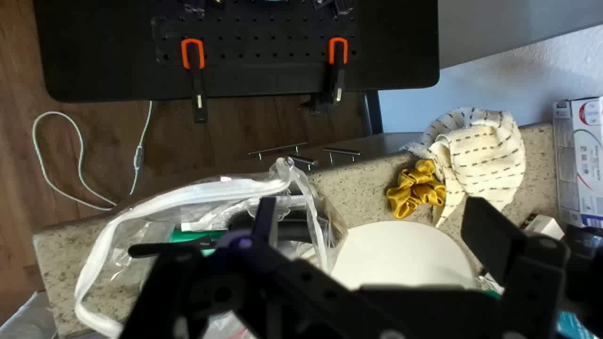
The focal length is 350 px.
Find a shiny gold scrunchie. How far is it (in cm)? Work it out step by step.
Pixel: (414, 189)
Edge pixels: (386, 197), (439, 180)
Apparent size = √((439 - 386)² + (197 - 180)²) = 56 px
Real size ≈ 9.0 cm
Distance = focal length · real size / apparent size = 350 · 9.0 / 56 = 56.2 cm
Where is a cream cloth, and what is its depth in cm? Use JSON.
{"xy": [489, 156], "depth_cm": 54.4}
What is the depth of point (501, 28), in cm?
70.2
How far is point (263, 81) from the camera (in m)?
0.516
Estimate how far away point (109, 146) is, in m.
1.204
